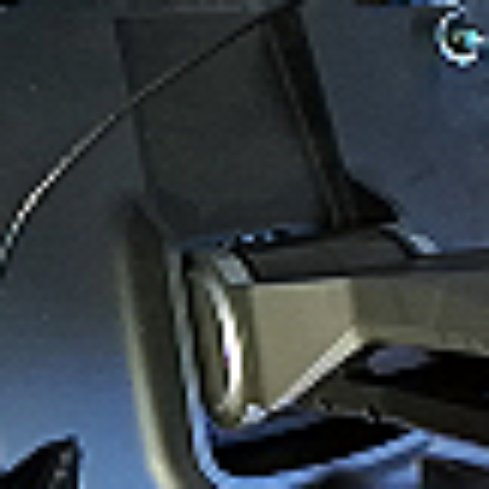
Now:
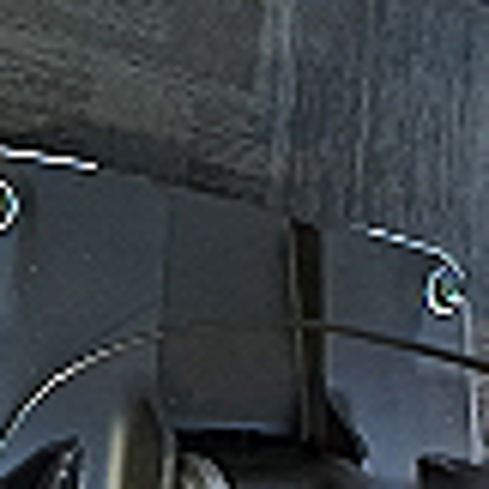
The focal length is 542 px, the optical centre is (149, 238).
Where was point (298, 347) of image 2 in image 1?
[308, 140]
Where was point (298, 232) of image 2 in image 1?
[277, 22]
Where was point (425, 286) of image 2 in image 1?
[433, 36]
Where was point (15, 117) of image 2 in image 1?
out of view
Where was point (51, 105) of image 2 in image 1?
out of view
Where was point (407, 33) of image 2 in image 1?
out of view
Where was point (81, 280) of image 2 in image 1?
[35, 111]
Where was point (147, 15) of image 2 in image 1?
out of view
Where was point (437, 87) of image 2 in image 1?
out of view
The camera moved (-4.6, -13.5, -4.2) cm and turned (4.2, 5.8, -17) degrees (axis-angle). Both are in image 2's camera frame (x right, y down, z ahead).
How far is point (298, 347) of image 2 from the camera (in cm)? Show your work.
Match in image 1: (308, 140)
Lens distortion: small
With the camera's turn undone = (308, 140) rotated by (-4.2, -5.8, 17) degrees = (265, 223)
Shift in y = 223 - 347 = -124 px
Pixels from centre = 223 - 238 = -15 px
Depth = (focal length * move down - pixels from centre * move ahead) / shift = (542 * (-13.5) - (-15) * (-4.2)) / (-124) = (-7317 - 63) / (-124) = -7380 / (-124) = 59.5 cm
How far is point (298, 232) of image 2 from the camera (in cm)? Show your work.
Match in image 1: (277, 22)
Lens distortion: small
With the camera's turn undone = (277, 22) rotated by (-4.2, -5.8, 17) degrees = (268, 107)
Shift in y = 107 - 232 = -125 px
Pixels from centre = 107 - 238 = -131 px
Depth = (focal length * move down - pixels from centre * move ahead) / shift = (542 * (-13.5) - (-131) * (-4.2)) / (-125) = (-7317 - 550.2) / (-125) = -7867.2 / (-125) = 62.9 cm
